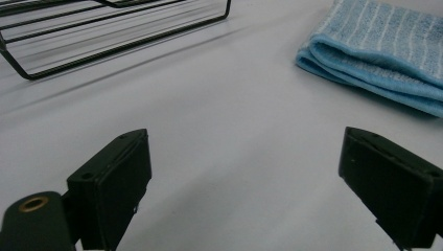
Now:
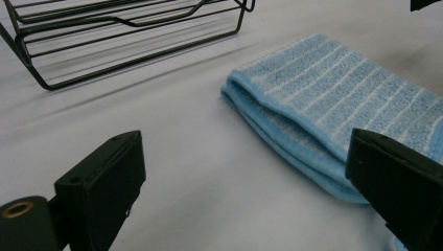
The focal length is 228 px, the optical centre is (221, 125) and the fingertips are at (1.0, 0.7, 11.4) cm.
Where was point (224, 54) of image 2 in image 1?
[213, 39]
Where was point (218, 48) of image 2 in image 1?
[207, 33]
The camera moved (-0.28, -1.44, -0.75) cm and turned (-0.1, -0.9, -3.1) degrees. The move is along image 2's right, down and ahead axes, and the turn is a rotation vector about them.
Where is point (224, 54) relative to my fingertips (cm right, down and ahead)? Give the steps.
Match in image 1: (213, 39)
Lens distortion: small
With the camera's turn undone = (213, 39) rotated by (0.1, 0.9, 3.1) degrees = (221, 38)
Parallax in y = 38 − 54 = -16 px
Pixels from centre = 38 − 125 = -87 px
Depth = (focal length × move down − pixels from centre × move ahead) ÷ parallax = (228 × (-1.44) − (-87) × (-0.75)) ÷ (-16) = (-328.32 − 65.25) ÷ (-16) = -393.57 ÷ (-16) = 24.6 cm
Right of the camera = (x − centre x) × depth ÷ focal length = (224 − 221) × 24.6 ÷ 228 = 0.3 cm
Down from the camera = (y − centre y) × depth ÷ focal length = (54 − 125) × 24.6 ÷ 228 = -7.7 cm
Offset = (right, down, depth) − fingertips = (0.3, -7.7, 24.6) − (1.0, 0.7, 11.4) = (-0.7, -8.4, 13.2) cm
Would the fingertips close on that exact spot? no
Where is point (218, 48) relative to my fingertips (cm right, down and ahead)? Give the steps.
Match in image 1: (207, 33)
Lens distortion: small
With the camera's turn undone = (207, 33) rotated by (0.1, 0.9, 3.1) degrees = (216, 32)
Parallax in y = 32 − 48 = -16 px
Pixels from centre = 32 − 125 = -93 px
Depth = (focal length × move down − pixels from centre × move ahead) ÷ parallax = (228 × (-1.44) − (-93) × (-0.75)) ÷ (-16) = (-328.32 − 69.75) ÷ (-16) = -398.07 ÷ (-16) = 24.9 cm
Right of the camera = (x − centre x) × depth ÷ focal length = (218 − 221) × 24.9 ÷ 228 = -0.3 cm
Down from the camera = (y − centre y) × depth ÷ focal length = (48 − 125) × 24.9 ÷ 228 = -8.4 cm
Offset = (right, down, depth) − fingertips = (-0.3, -8.4, 24.9) − (1.0, 0.7, 11.4) = (-1.3, -9.1, 13.5) cm
Would the fingertips close on that exact spot? no
